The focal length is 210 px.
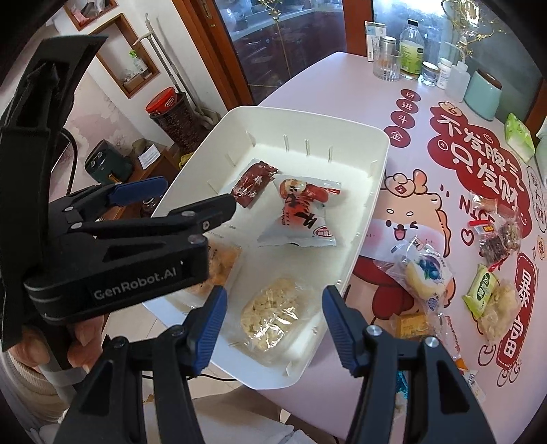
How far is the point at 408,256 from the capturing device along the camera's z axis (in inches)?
8.14

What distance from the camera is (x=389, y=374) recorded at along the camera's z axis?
5.1cm

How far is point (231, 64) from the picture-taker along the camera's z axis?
82.9cm

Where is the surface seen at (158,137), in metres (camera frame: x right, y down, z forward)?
(-0.835, -0.698, 1.212)

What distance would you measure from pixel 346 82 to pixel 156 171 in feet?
3.649

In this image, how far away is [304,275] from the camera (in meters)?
0.259

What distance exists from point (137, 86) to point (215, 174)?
1312 mm

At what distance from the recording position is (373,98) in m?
0.362

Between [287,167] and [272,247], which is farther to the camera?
[287,167]

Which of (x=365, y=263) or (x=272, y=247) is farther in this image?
(x=272, y=247)

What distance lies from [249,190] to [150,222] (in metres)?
0.229

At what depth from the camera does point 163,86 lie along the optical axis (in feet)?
3.201

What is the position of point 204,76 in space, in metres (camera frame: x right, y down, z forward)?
(-0.425, -0.959, 0.942)

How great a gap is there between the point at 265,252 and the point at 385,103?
414 mm

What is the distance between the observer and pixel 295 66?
2.328ft

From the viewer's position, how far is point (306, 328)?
0.233 meters
